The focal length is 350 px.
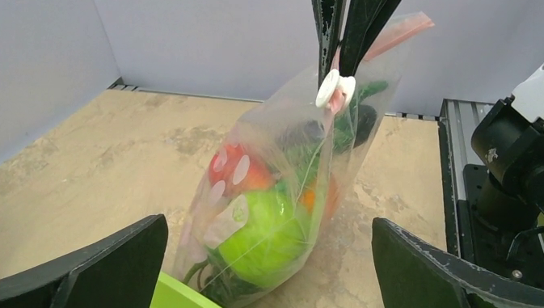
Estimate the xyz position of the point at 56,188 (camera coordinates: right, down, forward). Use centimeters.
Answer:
(-33.0, 5.4, 54.1)

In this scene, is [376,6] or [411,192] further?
[411,192]

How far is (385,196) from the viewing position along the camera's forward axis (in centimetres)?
47.2

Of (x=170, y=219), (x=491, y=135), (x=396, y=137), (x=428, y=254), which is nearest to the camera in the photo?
(x=428, y=254)

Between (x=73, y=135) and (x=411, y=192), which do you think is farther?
(x=73, y=135)

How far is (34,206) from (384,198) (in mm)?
501

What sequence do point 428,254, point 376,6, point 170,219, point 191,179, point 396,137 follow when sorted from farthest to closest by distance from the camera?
point 396,137 → point 191,179 → point 170,219 → point 376,6 → point 428,254

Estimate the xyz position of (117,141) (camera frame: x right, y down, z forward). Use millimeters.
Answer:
(-276, -23, 633)

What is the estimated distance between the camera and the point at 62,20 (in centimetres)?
70.9

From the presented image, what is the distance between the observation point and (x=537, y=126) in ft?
1.008

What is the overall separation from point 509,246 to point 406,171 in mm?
170

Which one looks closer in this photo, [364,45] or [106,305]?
[106,305]

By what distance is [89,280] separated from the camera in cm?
9.1

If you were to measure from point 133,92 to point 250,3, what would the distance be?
32.5 centimetres

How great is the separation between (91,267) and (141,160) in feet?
1.702

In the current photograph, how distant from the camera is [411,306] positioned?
0.096 metres

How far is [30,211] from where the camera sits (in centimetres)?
50.6

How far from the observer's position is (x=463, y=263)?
9.2 centimetres

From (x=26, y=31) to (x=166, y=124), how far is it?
292 millimetres

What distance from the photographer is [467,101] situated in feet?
2.100

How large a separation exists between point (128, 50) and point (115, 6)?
0.096 meters

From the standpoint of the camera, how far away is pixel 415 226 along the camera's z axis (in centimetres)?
42.7

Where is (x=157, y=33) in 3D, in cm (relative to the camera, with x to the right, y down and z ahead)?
(-24.8, -26.0, 77.1)
